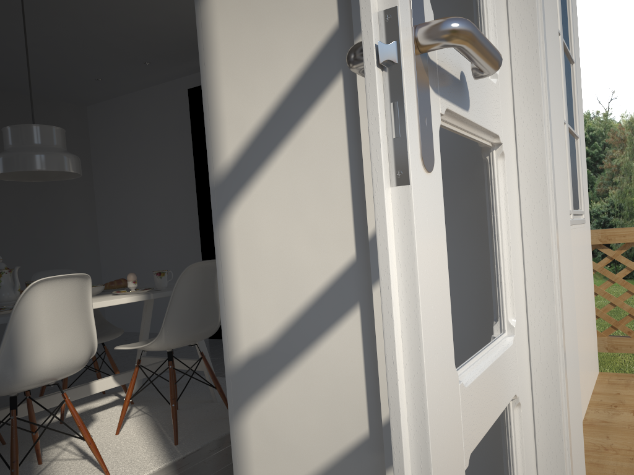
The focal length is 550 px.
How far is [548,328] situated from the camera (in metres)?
1.02

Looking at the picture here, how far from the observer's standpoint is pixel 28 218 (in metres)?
5.58

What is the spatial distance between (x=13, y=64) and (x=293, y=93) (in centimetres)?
437

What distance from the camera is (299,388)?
146cm

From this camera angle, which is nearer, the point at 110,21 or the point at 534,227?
the point at 534,227

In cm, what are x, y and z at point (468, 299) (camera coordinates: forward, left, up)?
(117, -32, -9)

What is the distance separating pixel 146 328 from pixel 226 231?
197 centimetres

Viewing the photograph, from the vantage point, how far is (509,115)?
100 centimetres

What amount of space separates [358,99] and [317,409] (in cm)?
79

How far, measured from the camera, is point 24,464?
2.31 metres

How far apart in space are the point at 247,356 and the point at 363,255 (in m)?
0.47

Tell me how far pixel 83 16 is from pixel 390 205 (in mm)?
4105

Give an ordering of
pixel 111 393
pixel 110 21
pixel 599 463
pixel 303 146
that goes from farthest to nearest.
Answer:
1. pixel 110 21
2. pixel 111 393
3. pixel 599 463
4. pixel 303 146

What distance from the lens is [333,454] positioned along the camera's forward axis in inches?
55.9

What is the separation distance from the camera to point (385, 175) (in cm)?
57

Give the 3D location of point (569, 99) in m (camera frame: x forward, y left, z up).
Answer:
(3.18, -1.46, 0.93)

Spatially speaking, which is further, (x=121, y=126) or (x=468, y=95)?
(x=121, y=126)

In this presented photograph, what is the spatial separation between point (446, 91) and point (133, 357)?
4.38 meters

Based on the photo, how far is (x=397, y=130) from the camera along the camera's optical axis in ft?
1.89

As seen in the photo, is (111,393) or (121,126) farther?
(121,126)

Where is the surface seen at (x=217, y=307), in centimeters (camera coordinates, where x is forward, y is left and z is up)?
(264, 48, -23)

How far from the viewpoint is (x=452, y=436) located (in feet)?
2.11

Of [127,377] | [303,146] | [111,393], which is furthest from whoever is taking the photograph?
[111,393]
